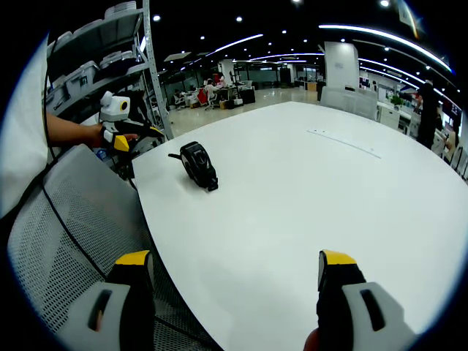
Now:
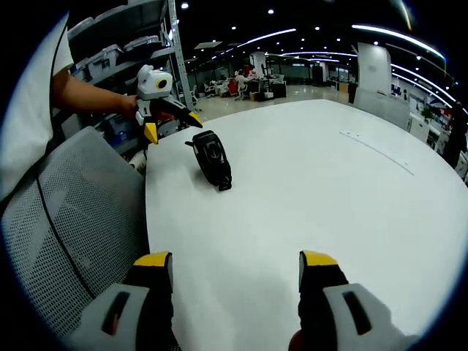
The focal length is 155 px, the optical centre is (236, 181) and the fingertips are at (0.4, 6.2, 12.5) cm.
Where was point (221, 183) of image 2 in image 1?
[210, 184]
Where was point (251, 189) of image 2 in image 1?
[235, 187]
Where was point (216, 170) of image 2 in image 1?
[203, 174]
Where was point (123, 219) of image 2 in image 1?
[125, 227]
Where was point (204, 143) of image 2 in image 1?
[192, 152]
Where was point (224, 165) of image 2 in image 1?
[210, 169]
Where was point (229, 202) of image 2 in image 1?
[218, 200]
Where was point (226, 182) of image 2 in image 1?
[213, 184]
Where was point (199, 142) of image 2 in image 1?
[187, 151]
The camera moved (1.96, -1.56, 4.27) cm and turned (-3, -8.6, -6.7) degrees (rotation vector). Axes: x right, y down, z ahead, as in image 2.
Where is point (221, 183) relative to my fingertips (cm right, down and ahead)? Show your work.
Same point in image 1: (210, 184)
Lens distortion: too large to triangulate
Depth by eye ≈ 26.5 cm
Right of the camera = (x - centre x) · depth / focal length = (221 - 236) · 26.5 / 155 = -2.6 cm
Down from the camera = (y - centre y) · depth / focal length = (183 - 181) · 26.5 / 155 = 0.3 cm
From the fingertips = (right, down, depth) - fingertips = (-2.6, 0.3, 26.5) - (0.4, 6.2, 12.5) = (-3.0, -5.9, 14.0) cm
Between the fingers? no
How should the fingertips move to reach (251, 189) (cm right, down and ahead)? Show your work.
Same point in image 1: (235, 187)
Lens distortion: too large to triangulate
Depth by eye ≈ 26.3 cm
Right of the camera = (x - centre x) · depth / focal length = (251 - 236) · 26.3 / 155 = 2.5 cm
Down from the camera = (y - centre y) · depth / focal length = (189 - 181) · 26.3 / 155 = 1.4 cm
From the fingertips = (right, down, depth) - fingertips = (2.5, 1.4, 26.3) - (0.4, 6.2, 12.5) = (2.1, -4.8, 13.8) cm
Between the fingers? no
